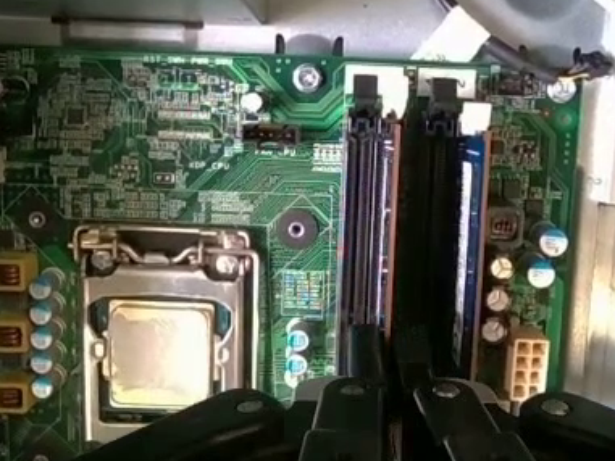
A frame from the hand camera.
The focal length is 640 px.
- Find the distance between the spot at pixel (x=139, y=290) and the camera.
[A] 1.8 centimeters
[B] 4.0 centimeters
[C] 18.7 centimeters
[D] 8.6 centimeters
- [C] 18.7 centimeters
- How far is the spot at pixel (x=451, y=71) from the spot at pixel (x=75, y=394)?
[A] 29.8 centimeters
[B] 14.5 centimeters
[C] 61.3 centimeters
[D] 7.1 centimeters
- [B] 14.5 centimeters
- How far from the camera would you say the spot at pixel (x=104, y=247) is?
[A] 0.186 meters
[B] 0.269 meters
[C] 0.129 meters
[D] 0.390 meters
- [A] 0.186 meters
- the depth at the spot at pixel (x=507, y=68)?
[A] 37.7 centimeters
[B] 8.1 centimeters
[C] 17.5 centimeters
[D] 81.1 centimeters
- [C] 17.5 centimeters
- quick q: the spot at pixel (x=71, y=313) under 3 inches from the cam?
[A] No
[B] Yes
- [A] No
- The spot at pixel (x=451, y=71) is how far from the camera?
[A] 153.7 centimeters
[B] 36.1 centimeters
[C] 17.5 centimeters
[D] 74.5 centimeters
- [C] 17.5 centimeters
